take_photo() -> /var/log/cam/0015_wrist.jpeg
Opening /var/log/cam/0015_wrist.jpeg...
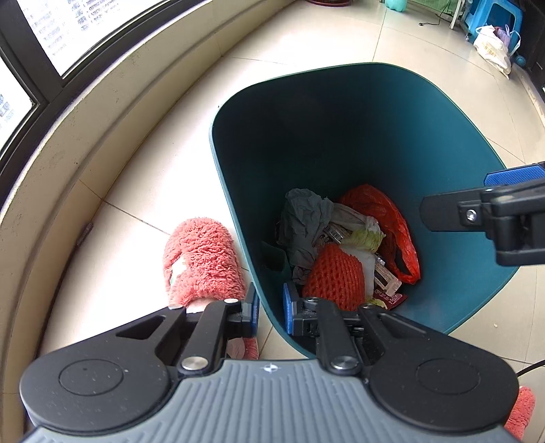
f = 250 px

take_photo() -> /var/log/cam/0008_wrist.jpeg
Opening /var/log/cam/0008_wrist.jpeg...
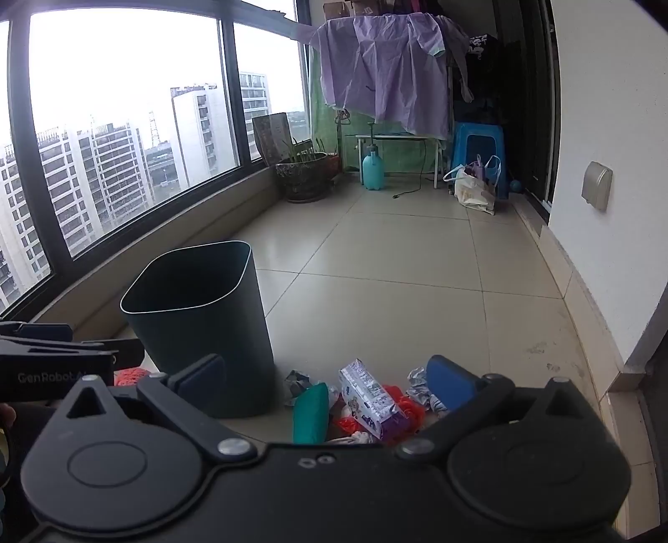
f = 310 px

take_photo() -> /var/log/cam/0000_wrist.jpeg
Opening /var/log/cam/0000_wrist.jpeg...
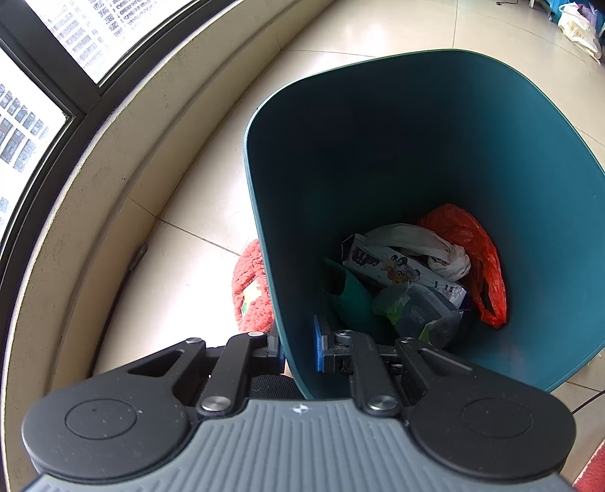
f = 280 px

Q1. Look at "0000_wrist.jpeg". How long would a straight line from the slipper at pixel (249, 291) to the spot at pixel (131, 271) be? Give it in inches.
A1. About 12.7 inches

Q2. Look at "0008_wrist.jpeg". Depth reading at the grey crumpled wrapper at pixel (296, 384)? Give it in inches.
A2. About 24.2 inches

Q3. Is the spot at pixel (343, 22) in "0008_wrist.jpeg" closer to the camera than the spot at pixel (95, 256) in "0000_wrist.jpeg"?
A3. No

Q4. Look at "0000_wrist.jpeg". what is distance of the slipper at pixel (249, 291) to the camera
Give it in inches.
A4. About 13.7 inches

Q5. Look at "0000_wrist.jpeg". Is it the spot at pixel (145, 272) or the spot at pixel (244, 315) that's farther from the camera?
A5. The spot at pixel (145, 272)

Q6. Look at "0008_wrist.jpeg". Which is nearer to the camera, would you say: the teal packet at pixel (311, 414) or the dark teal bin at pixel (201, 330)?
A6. The dark teal bin

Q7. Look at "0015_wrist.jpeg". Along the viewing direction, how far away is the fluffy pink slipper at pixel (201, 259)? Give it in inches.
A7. About 13.1 inches

